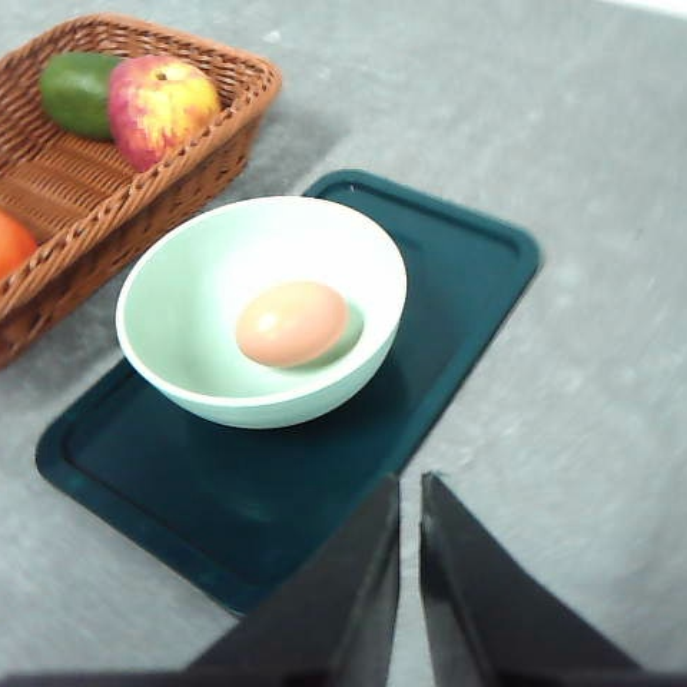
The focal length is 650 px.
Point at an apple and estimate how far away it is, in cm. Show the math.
Position in the image: (162, 100)
Endpoints: (112, 131), (198, 69)
Size in the image = sqrt((198 - 112)^2 + (131 - 69)^2) = 106 px
True size ≈ 6.8 cm
Distance from the camera = focal length * true size / size in the image = 650 * 6.8 / 106 = 41.7 cm
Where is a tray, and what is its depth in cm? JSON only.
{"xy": [232, 507], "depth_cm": 30.0}
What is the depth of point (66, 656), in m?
0.27
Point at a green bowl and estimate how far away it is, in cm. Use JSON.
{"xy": [185, 294], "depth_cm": 33.6}
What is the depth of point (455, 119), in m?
0.49
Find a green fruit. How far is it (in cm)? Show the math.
Position in the image: (76, 78)
Endpoints: (73, 131), (81, 52)
Size in the image = sqrt((81 - 73)^2 + (131 - 52)^2) = 79 px
True size ≈ 5.3 cm
Distance from the camera = focal length * true size / size in the image = 650 * 5.3 / 79 = 43.6 cm
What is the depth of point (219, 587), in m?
0.27
